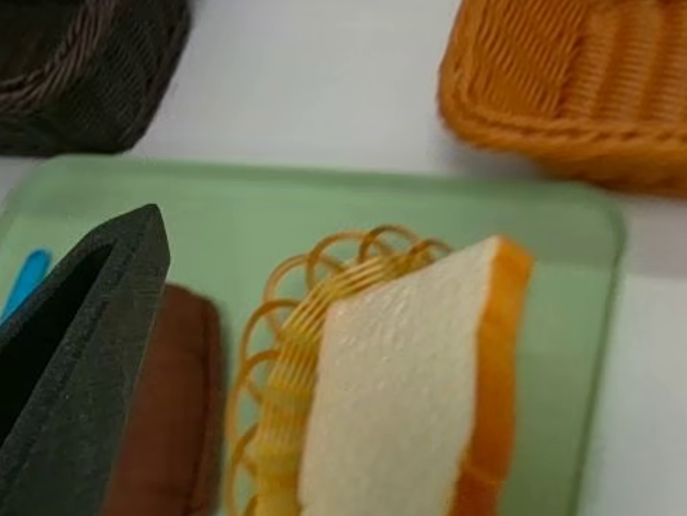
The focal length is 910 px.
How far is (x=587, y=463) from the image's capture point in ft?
1.274

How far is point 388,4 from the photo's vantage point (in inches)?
23.35

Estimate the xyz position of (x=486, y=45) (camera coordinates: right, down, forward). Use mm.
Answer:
(70, -102, 438)

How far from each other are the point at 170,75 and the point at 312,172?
0.532ft

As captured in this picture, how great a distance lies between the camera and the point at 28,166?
61.6 centimetres

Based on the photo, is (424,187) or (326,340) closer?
(326,340)

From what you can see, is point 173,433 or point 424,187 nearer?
point 173,433

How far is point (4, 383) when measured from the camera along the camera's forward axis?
9.1cm

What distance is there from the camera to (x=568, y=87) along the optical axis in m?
0.498

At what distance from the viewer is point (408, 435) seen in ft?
1.129

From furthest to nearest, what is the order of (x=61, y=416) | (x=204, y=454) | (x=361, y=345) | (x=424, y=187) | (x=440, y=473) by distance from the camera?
(x=424, y=187), (x=204, y=454), (x=361, y=345), (x=440, y=473), (x=61, y=416)

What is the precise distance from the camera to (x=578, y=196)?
0.453 meters

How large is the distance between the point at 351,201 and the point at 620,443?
0.201 metres

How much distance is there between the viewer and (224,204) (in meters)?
0.540

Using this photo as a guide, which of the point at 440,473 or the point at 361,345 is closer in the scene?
the point at 440,473

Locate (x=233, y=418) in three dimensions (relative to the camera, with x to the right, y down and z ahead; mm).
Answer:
(-50, 76, 435)

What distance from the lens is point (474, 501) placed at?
317 mm

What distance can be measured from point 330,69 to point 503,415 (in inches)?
12.12

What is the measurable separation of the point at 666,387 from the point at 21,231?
0.395 metres

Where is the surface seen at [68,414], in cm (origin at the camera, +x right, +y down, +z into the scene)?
(-2.6, 1.5, 9.0)

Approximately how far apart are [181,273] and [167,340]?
93mm

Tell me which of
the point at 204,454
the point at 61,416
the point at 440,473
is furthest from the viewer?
the point at 204,454
